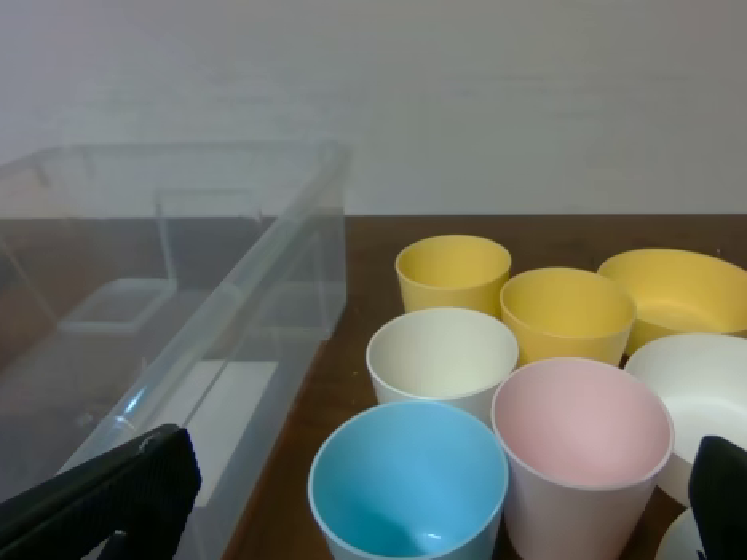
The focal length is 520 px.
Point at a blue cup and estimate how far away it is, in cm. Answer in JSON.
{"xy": [407, 477], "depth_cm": 24.7}
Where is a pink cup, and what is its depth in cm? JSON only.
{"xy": [583, 431], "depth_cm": 26.1}
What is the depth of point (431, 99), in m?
0.556
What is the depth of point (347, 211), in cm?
63.3
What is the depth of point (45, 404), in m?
0.357
